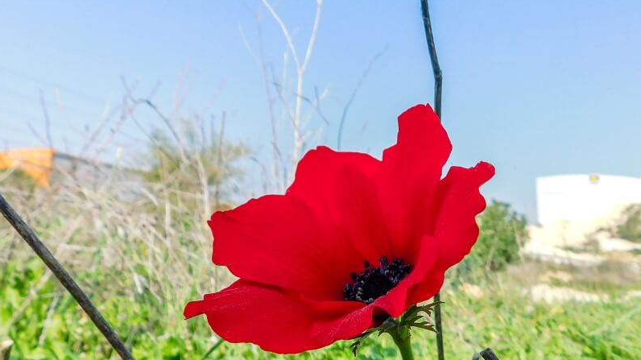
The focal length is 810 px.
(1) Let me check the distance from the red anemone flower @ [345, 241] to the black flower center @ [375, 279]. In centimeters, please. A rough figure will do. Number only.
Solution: 1
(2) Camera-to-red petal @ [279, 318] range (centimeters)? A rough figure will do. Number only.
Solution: 14
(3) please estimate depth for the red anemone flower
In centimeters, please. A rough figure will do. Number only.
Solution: 16
